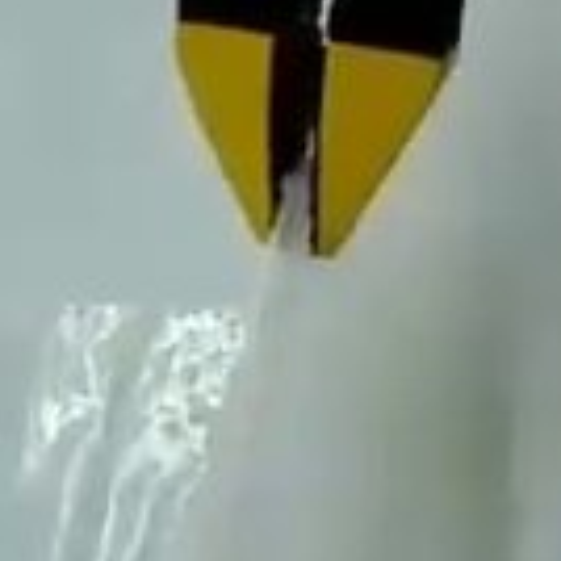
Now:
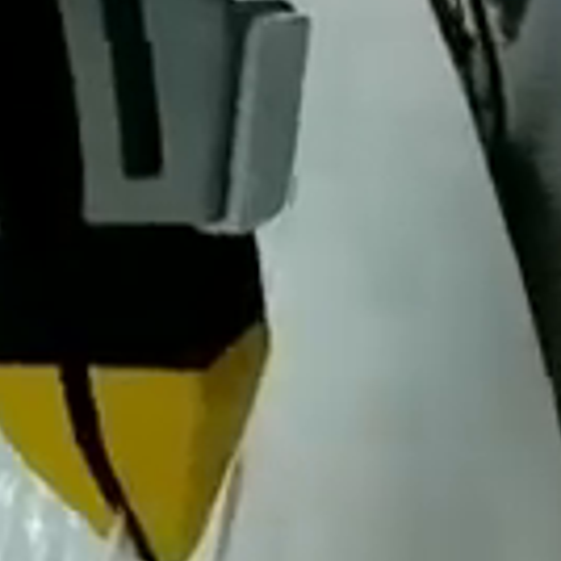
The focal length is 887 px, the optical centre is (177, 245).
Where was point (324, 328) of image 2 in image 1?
[424, 216]
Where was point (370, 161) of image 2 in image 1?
[492, 72]
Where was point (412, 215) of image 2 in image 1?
[526, 131]
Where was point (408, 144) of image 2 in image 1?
[531, 65]
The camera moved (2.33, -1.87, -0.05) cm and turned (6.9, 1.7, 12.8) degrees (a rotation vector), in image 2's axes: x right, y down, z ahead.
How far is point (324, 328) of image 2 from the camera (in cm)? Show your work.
Same point in image 1: (424, 216)
Lens distortion: too large to triangulate
Estimated depth ~ 27.3 cm
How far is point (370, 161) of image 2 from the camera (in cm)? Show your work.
Same point in image 1: (492, 72)
Lens distortion: too large to triangulate
Estimated depth ~ 31.7 cm
